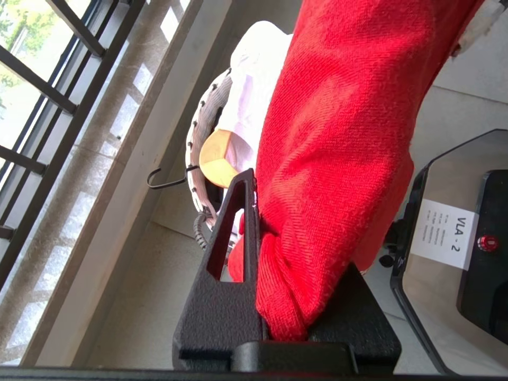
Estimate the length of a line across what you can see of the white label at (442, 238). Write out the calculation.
Real span ≈ 10.6 cm
Edge pixels: (437, 261), (451, 206)
Span in pixels = sqrt((451 - 437)^2 + (261 - 206)^2) = 57 px
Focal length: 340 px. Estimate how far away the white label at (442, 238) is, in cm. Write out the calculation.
Depth = focal length * real span / span in pixels = 340 * 10.6 / 57 = 63.2 cm
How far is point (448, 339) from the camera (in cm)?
62.8
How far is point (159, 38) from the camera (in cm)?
79.1
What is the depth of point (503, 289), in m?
0.604
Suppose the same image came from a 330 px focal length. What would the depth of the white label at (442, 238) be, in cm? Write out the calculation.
Depth = focal length * real span / span in pixels = 330 * 10.6 / 57 = 61.4 cm
